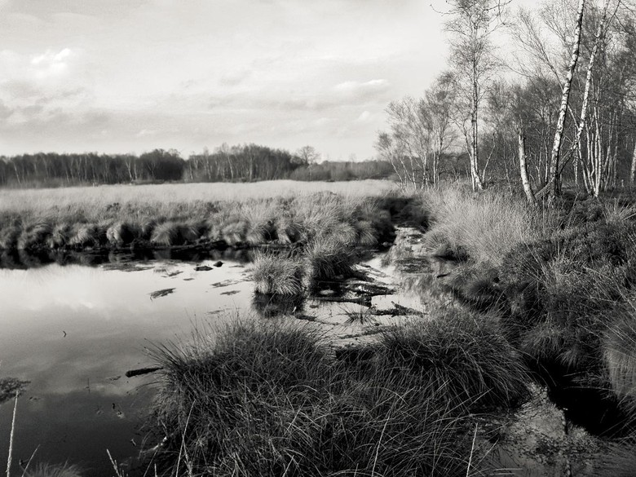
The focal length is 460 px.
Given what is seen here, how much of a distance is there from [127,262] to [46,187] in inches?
853

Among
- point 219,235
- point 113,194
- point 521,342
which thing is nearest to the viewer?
point 521,342

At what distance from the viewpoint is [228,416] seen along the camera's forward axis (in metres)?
3.76

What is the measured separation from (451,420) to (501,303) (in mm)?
3860

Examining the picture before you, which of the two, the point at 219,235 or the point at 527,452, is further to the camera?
the point at 219,235

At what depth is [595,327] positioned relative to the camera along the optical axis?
5340mm

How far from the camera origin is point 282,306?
26.9 feet

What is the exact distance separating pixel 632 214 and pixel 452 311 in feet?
16.2

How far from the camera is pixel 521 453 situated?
12.5 ft

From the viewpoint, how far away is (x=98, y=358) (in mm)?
6121

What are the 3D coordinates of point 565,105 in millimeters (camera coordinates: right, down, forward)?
(5529, -2970, 10336)

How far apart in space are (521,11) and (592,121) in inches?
225

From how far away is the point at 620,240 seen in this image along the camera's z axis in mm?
6754

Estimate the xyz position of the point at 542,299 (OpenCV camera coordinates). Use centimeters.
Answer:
(316, 86, 651)

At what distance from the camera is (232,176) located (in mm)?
57625

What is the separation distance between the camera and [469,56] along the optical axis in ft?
61.6

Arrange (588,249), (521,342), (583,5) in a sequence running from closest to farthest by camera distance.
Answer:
(521,342), (588,249), (583,5)

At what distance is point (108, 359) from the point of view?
6082 millimetres

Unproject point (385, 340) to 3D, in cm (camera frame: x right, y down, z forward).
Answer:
(75, 113, 515)

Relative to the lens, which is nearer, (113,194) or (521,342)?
(521,342)

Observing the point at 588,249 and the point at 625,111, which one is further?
the point at 625,111

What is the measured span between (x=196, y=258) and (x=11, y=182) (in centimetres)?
2196

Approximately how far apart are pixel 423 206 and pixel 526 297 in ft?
47.1
